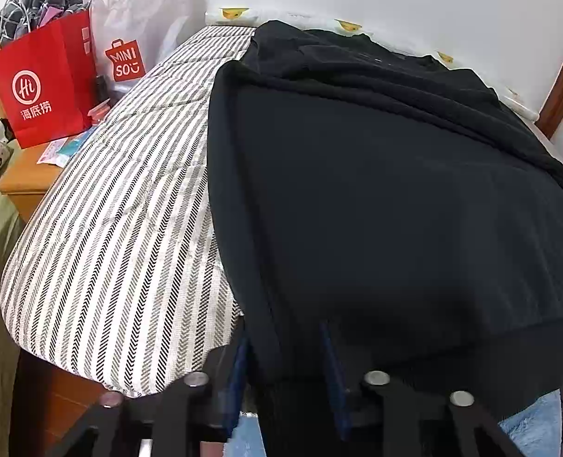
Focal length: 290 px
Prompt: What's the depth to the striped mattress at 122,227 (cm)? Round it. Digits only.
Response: 15

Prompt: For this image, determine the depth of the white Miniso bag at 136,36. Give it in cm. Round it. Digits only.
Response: 41

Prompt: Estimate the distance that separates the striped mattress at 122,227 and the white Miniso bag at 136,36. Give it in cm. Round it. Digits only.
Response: 50

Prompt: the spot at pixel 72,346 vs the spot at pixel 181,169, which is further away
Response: spot at pixel 181,169

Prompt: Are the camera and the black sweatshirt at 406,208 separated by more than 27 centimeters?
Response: No.

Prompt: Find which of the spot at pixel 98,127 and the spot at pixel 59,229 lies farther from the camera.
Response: spot at pixel 98,127

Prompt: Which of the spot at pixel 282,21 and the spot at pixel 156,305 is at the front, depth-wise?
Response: spot at pixel 156,305

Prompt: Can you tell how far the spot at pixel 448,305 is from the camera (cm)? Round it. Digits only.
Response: 13

